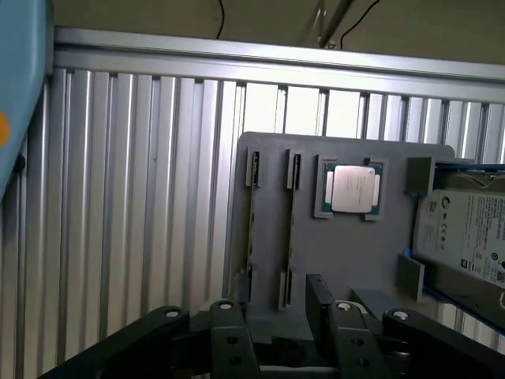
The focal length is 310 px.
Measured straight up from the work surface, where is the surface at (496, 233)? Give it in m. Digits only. 0.10
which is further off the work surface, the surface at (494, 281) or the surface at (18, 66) surface at (494, 281)
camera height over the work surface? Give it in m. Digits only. 0.30
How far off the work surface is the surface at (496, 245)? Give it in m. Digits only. 0.10
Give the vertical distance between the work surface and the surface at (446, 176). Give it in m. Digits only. 0.05
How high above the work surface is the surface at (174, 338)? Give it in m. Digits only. 0.21
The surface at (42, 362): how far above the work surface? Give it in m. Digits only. 0.00
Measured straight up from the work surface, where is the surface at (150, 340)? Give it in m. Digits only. 0.21
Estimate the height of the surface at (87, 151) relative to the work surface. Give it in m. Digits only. 0.00
